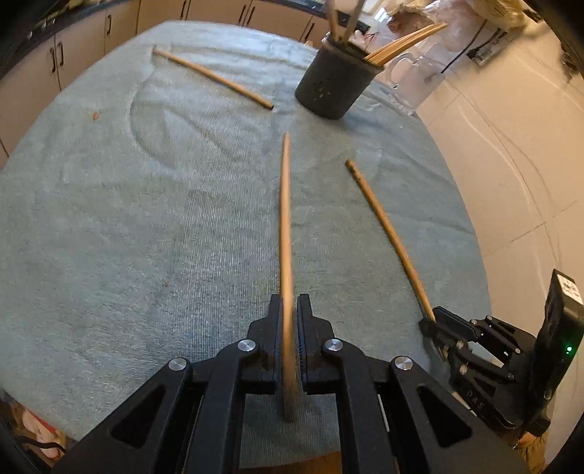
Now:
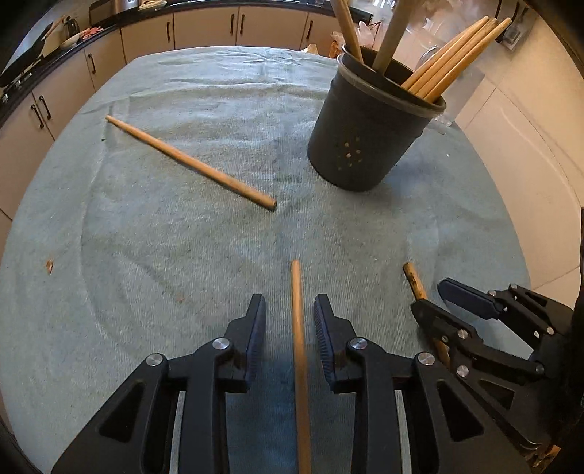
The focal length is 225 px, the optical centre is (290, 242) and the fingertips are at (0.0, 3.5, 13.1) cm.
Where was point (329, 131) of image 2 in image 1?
[310, 79]
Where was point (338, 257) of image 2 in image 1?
[309, 140]
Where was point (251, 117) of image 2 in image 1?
[260, 70]
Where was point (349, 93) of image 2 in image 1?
[326, 56]
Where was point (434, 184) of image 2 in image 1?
[385, 135]
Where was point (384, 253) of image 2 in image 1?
[339, 149]
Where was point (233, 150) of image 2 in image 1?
[246, 82]
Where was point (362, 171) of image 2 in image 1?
[329, 105]
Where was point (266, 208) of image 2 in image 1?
[267, 107]
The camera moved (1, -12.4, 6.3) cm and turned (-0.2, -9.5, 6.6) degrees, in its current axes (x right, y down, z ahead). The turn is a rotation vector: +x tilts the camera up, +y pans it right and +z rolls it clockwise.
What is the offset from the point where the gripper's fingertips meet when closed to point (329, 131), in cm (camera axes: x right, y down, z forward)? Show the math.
Same point in image 1: (310, 79)
Lens distortion: too large to triangulate
Estimated depth: about 14.8 cm
Right of the camera: about 2.8 cm
Down from the camera: about -8.1 cm
Offset = (right, down, depth) - fingertips = (2.8, -8.1, 14.8) - (0.0, 3.5, 13.1) = (2.8, -11.6, 1.7) cm
Would closing now pinch that exact spot? no
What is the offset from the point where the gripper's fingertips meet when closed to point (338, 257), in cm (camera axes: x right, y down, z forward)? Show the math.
Same point in image 1: (309, 140)
Lens distortion: too large to triangulate
Estimated depth: about 15.2 cm
Right of the camera = (x - centre x) * depth / focal length = (338 - 290) * 15.2 / 225 = 3.2 cm
Down from the camera = (y - centre y) * depth / focal length = (257 - 242) * 15.2 / 225 = 1.0 cm
Offset = (right, down, depth) - fingertips = (3.2, 1.0, 15.2) - (0.0, 3.5, 13.1) = (3.2, -2.5, 2.1) cm
Would closing now pinch that exact spot? no
